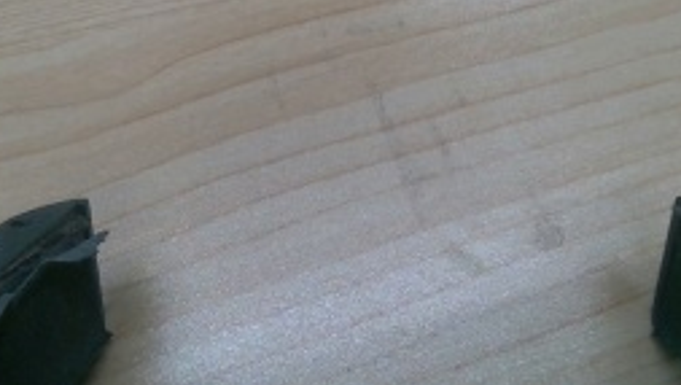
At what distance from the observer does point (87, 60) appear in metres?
0.123

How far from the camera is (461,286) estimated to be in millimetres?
107

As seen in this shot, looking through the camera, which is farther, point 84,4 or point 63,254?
point 84,4

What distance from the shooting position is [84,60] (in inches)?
4.85

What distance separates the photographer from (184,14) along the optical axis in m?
0.129

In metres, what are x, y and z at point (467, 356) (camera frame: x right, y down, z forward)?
(0.022, 0.028, 0.102)

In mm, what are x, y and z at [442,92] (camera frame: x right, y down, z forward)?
(21, -21, 124)

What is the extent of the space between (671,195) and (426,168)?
48 mm

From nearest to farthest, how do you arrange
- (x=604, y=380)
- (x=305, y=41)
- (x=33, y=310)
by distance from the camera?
(x=33, y=310)
(x=604, y=380)
(x=305, y=41)

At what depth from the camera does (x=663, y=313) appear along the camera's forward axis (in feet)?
0.330

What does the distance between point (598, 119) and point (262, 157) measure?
70 mm

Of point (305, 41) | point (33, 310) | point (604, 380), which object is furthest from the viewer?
point (305, 41)

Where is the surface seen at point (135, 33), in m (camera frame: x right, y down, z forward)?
(-0.045, -0.035, 0.126)

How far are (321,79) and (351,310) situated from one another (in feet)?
0.163

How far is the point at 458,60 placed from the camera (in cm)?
12.7

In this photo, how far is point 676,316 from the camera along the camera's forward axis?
87 millimetres

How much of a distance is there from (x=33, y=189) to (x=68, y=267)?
43 millimetres

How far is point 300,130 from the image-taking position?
119 millimetres

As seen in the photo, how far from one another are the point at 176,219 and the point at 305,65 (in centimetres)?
4.3

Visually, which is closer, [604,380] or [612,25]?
[604,380]

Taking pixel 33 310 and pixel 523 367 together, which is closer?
pixel 33 310

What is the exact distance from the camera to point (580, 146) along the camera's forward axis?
0.120 meters
